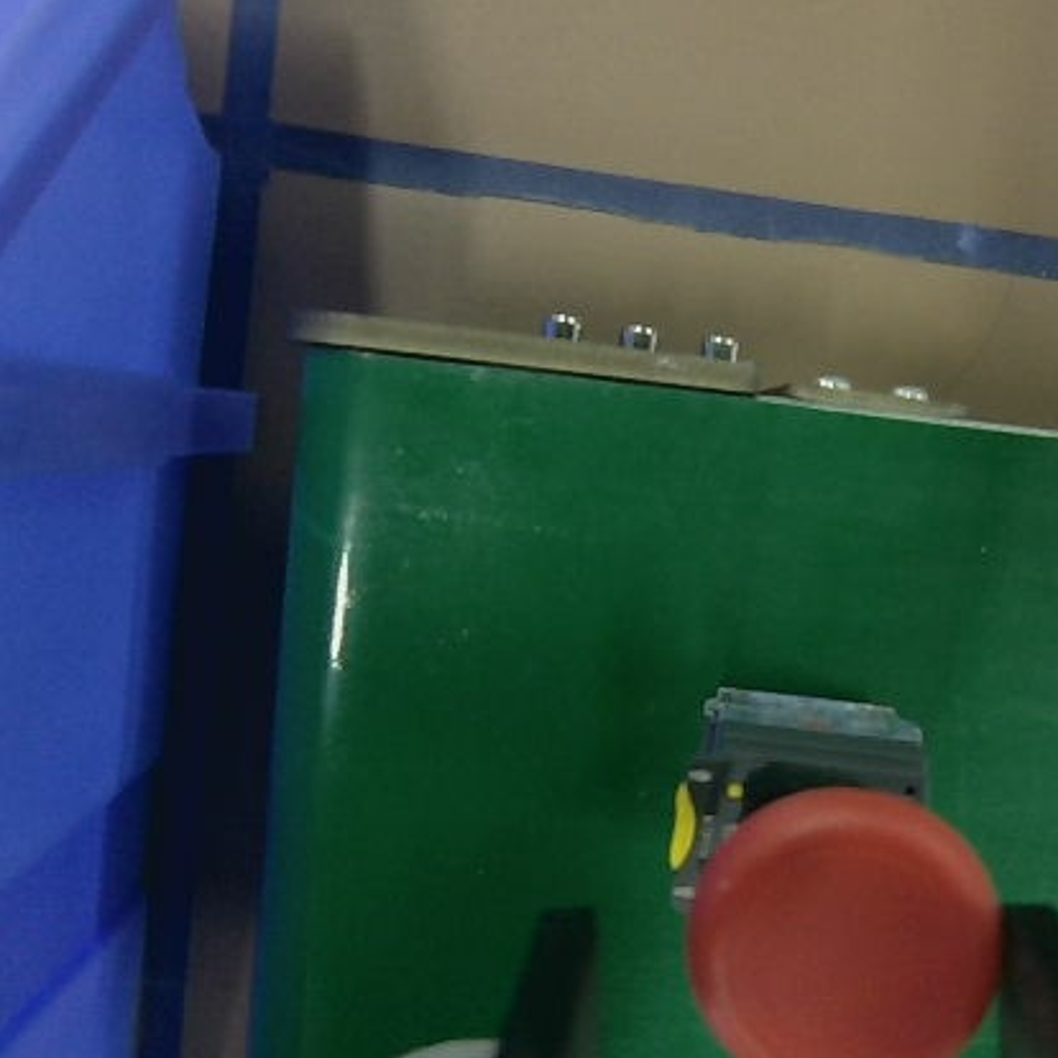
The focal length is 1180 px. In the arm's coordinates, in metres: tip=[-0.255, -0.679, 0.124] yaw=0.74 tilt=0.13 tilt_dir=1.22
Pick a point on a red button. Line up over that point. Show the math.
Red button: at (844, 923)
Going straight down, the gripper lands at: (794, 976)
Gap right in the picture ≈ 0.004 m
Gap up in the picture ≈ 0.012 m
Picture right, in the arm's axes = (cos(yaw), sin(yaw)) = (cos(0.74), sin(0.74)) = (0.738, 0.674)
Picture up, in the arm's axes = (-sin(yaw), cos(yaw)) = (-0.674, 0.738)
Move = gap right × picture right + gap up × picture up = 0.004 × (0.738, 0.674) + 0.012 × (-0.674, 0.738) = (-0.005, 0.012) m
New position = tip + move = (-0.255, -0.679) + (-0.005, 0.012) = (-0.260, -0.667) m
Length of the move = √((-0.005)² + 0.012²) = 0.013 m
Lined up to begin with (within 0.02 m)? 0.013 < 0.02, so yes
